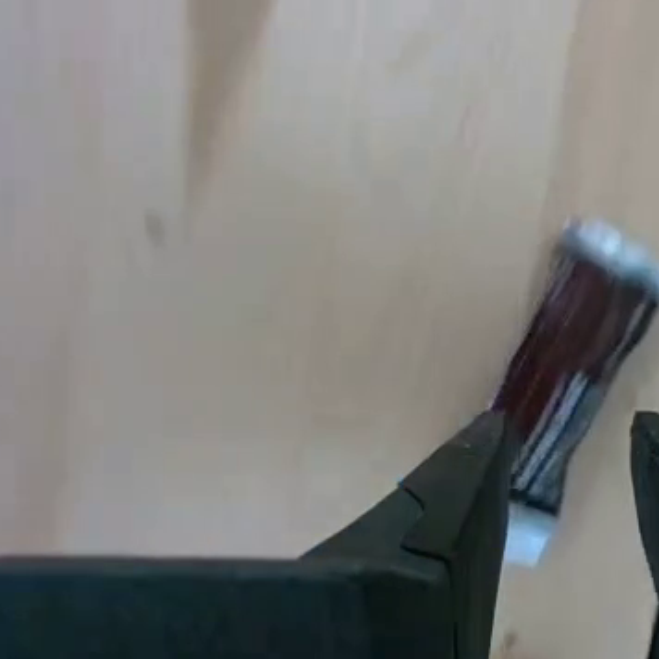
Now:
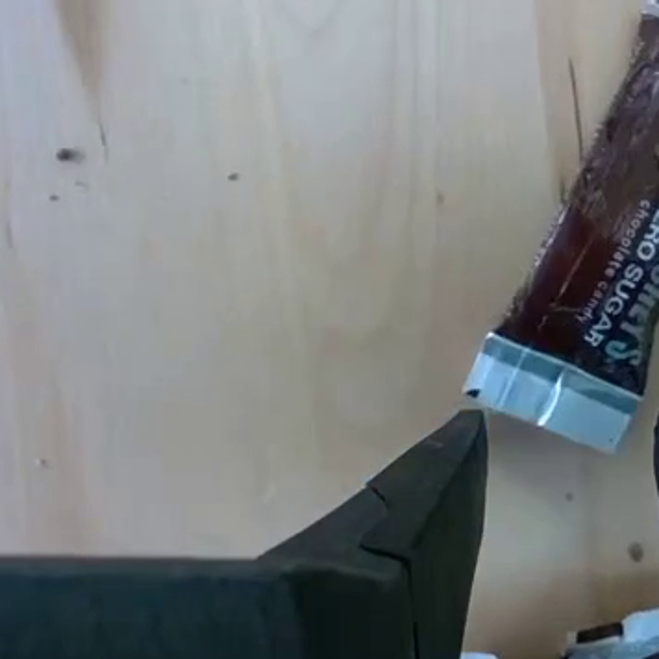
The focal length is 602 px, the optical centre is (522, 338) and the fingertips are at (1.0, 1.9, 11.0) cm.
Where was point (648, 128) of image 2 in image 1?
[567, 319]
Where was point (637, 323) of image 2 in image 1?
[555, 466]
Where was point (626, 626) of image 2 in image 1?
out of view
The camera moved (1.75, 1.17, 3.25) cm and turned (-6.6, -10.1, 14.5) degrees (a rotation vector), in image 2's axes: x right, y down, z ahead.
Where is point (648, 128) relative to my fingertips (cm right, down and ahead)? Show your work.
Same point in image 1: (567, 319)
Lens distortion: small
Without the rotation = (567, 319) rotated by (6.6, 10.1, -14.5) degrees = (661, 223)
Parallax in y = 223 − 128 = 95 px
Pixels from centre = 223 − 338 = -115 px
Depth = (focal length × move down − pixels from centre × move ahead) ÷ parallax = (602 × 1.17 − (-115) × 3.25) ÷ 95 = (704.34 − (-373.75)) ÷ 95 = 1078.09 ÷ 95 = 11.3 cm
Right of the camera = (x − centre x) × depth ÷ focal length = (648 − 522) × 11.3 ÷ 602 = 2.4 cm
Down from the camera = (y − centre y) × depth ÷ focal length = (128 − 338) × 11.3 ÷ 602 = -3.9 cm
Offset = (right, down, depth) − fingertips = (2.4, -3.9, 11.3) − (1.0, 1.9, 11.0) = (1.4, -5.8, 0.3) cm
Would closing now pinch that exact spot? no
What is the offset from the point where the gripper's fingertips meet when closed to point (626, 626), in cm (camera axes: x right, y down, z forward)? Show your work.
Same point in image 1: out of view, so can't triangulate
Depth ≈ 12.0 cm
Right of the camera = (x − centre x) × depth ÷ focal length = (626 − 522) × 12.0 ÷ 602 = 2.1 cm
Down from the camera = (y − centre y) × depth ÷ focal length = (626 − 338) × 12.0 ÷ 602 = 5.7 cm
Offset = (right, down, depth) − fingertips = (2.1, 5.7, 12.0) − (1.0, 1.9, 11.0) = (1.1, 3.8, 1.0) cm
Would closing now pinch that exact spot? no
